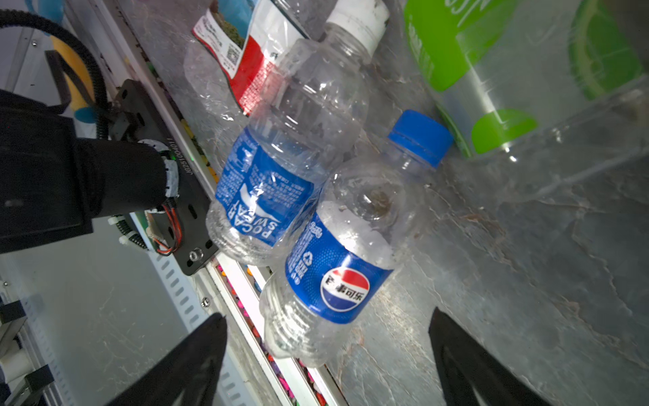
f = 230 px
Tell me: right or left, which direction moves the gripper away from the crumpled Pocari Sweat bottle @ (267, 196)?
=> Right.
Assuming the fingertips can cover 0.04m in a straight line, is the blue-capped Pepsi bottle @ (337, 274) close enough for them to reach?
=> Yes.
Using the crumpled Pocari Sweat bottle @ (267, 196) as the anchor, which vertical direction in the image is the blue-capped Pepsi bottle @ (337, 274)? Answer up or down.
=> Down.
